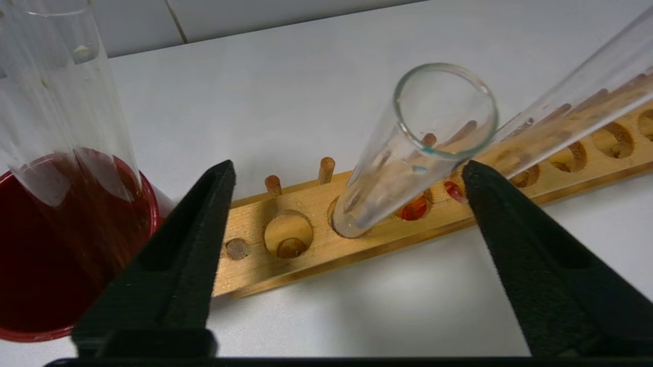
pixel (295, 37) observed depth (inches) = 12
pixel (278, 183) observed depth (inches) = 7
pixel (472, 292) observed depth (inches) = 9
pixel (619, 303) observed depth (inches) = 3
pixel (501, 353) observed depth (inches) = 8
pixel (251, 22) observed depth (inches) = 11
